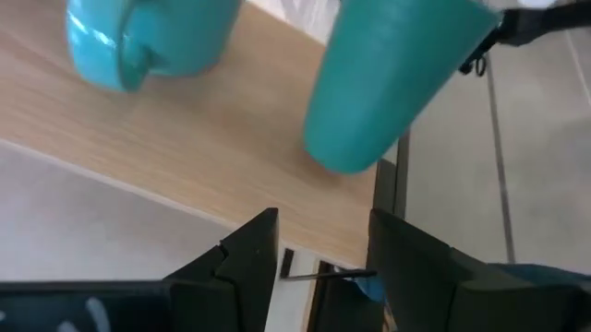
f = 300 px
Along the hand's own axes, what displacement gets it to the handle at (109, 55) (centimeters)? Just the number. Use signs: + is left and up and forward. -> 9.6, 5.8, 4.8
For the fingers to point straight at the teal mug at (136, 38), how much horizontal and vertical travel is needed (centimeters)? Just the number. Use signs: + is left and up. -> 9.1, 6.6
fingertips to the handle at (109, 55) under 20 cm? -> yes
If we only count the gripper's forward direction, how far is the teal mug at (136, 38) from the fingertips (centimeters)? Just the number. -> 6.4
